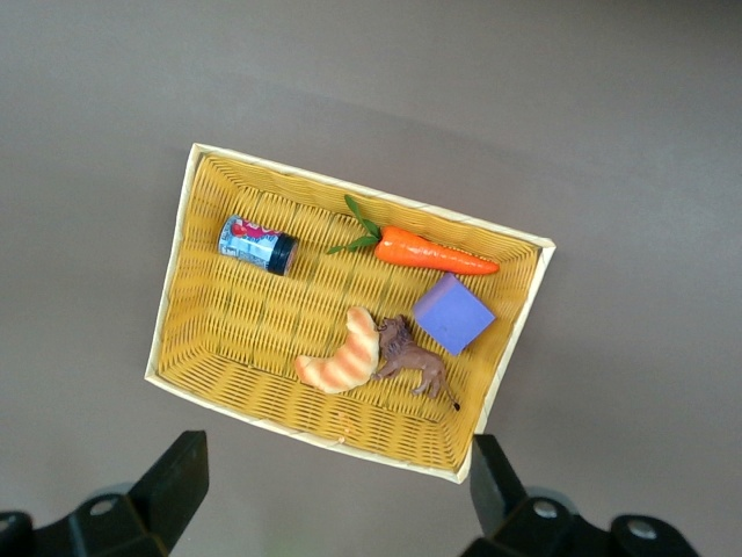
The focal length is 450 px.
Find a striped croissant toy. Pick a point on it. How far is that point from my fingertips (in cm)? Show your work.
Where the fingertips would meet: pixel (344, 443), depth ≈ 16.4 cm
Striped croissant toy: pixel (336, 374), depth ≈ 52.2 cm
Forward = object depth - fingertip depth = 52.2 - 16.4 = 35.8 cm
Right of the fingertips ≈ -3.2 cm
Down from the fingertips ≈ 4.9 cm
Distance = sqrt(forward^2 + right^2 + down^2) = sqrt(35.8^2 + (-3.2)^2 + 4.9^2) = 36.3 cm
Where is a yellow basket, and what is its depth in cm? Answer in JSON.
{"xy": [235, 322], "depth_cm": 55.6}
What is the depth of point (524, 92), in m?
0.492
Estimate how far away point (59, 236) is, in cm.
55.6
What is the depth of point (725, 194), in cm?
49.6
